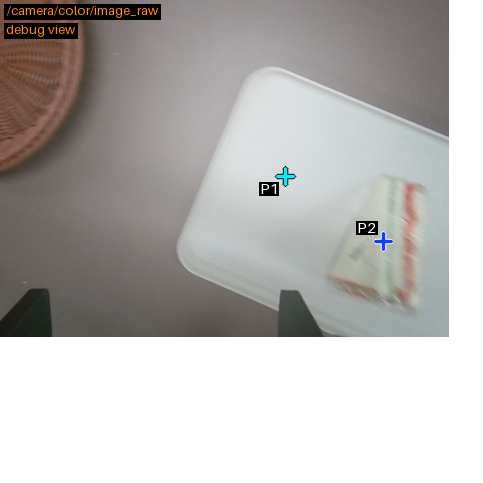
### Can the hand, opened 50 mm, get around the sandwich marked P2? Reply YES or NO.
NO

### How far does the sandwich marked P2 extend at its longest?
150 mm

